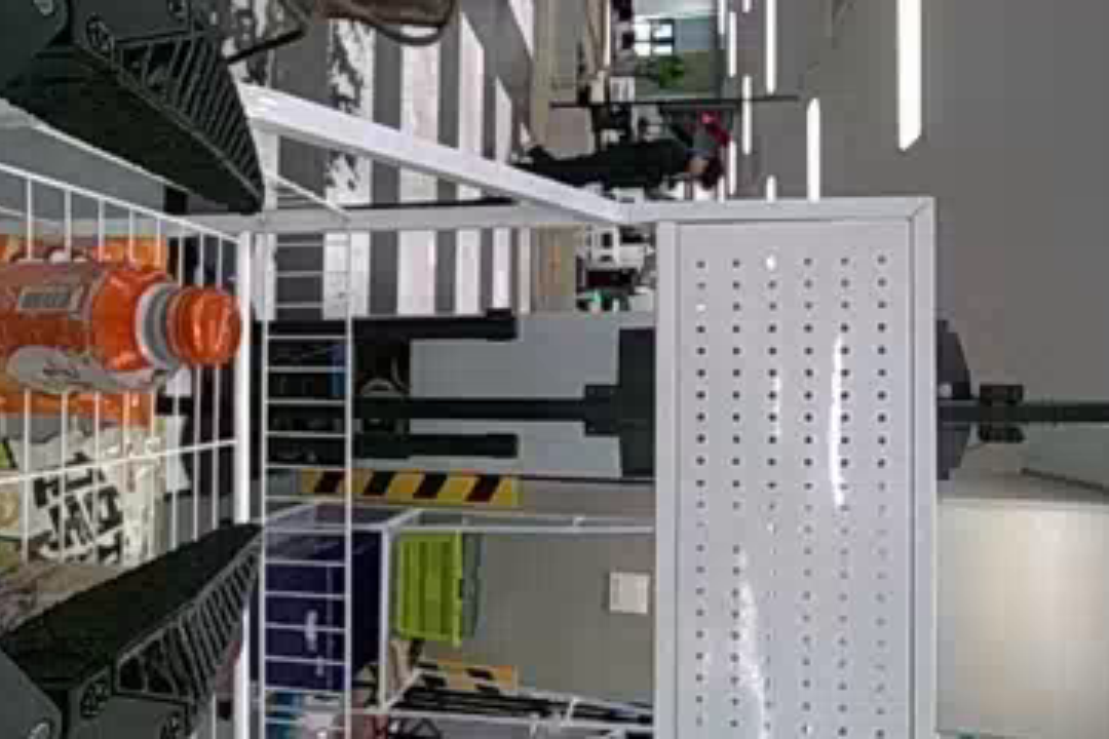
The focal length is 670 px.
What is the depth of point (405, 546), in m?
1.971
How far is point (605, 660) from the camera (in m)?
2.133
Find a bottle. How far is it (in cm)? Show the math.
Position in the image: (81, 327)
Opposite edges: (106, 266), (106, 392)
Apparent span = 392 - 266 = 126 px
Actual span ≈ 6.1 cm
Depth = focal length · actual span / apparent span = 670 · 6.1 / 126 = 32.4 cm
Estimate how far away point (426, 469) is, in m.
2.365
